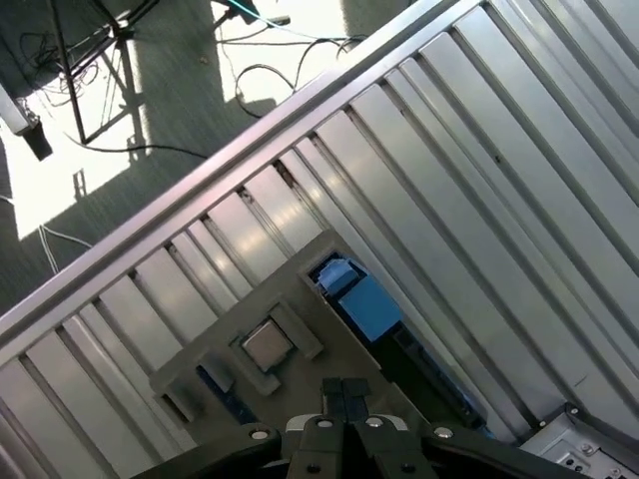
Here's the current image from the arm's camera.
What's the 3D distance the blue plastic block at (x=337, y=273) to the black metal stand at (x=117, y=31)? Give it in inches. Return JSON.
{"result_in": 51.3}
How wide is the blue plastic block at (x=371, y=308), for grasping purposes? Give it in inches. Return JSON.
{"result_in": 1.0}
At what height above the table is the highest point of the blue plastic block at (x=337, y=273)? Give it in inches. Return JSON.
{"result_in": 6.4}
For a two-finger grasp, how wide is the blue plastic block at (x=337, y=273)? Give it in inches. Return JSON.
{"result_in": 0.6}
